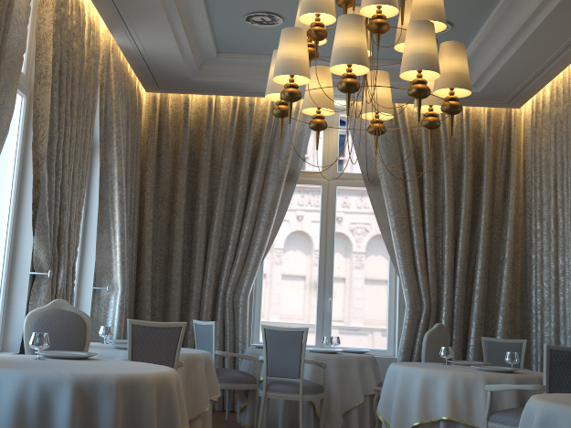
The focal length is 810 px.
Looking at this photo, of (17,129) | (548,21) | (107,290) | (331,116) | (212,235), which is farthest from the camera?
(331,116)

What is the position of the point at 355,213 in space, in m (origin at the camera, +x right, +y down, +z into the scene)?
(1.50, -0.03, 17.50)

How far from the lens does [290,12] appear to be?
8.35 m

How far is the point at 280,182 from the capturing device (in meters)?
10.5

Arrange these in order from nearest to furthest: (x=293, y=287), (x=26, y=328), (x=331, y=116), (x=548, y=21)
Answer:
(x=26, y=328) < (x=548, y=21) < (x=331, y=116) < (x=293, y=287)

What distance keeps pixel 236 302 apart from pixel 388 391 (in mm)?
3213

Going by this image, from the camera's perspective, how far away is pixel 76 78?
287 inches

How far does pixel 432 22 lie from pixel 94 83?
410cm

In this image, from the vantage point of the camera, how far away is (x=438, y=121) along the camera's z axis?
599 centimetres

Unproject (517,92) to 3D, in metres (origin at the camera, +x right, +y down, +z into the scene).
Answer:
(2.83, -1.49, 10.01)

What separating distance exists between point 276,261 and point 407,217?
23.5ft

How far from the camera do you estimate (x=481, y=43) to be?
8.91 m

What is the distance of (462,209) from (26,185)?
576 cm

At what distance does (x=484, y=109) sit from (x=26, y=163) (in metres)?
6.34

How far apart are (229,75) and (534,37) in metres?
3.69

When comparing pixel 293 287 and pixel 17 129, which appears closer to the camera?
pixel 17 129

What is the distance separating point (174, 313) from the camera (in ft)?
33.7

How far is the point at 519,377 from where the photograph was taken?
698cm

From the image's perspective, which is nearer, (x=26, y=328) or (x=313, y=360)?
(x=26, y=328)

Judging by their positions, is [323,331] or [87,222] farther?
[323,331]

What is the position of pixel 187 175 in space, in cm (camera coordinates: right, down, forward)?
(-131, -52, 1081)

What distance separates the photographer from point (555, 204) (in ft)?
31.4

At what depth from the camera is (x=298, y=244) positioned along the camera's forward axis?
17.4 meters
